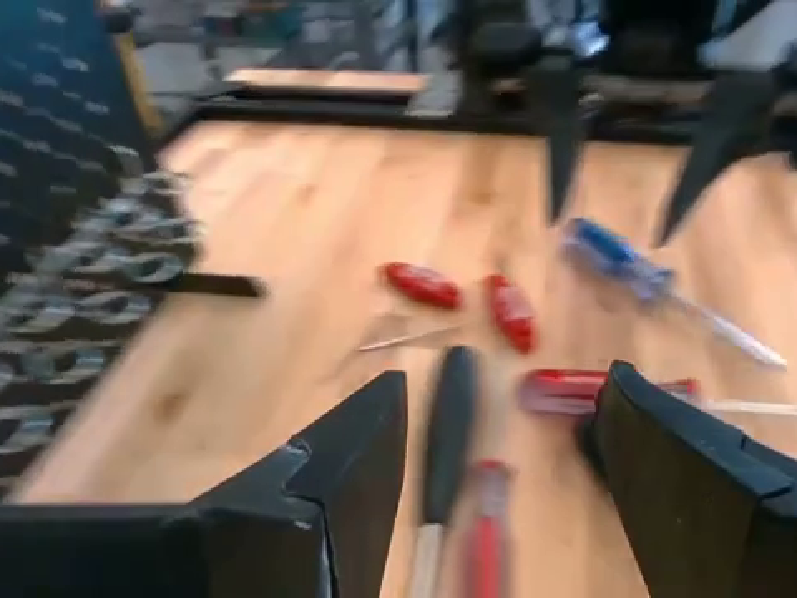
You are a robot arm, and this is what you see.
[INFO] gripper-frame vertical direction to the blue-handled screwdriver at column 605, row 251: down
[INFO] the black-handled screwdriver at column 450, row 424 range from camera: 31.3 cm
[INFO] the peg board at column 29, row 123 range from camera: 27.8 cm
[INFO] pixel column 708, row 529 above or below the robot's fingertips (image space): below
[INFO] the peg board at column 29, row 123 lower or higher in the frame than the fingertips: higher
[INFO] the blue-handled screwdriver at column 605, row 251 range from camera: 43.8 cm
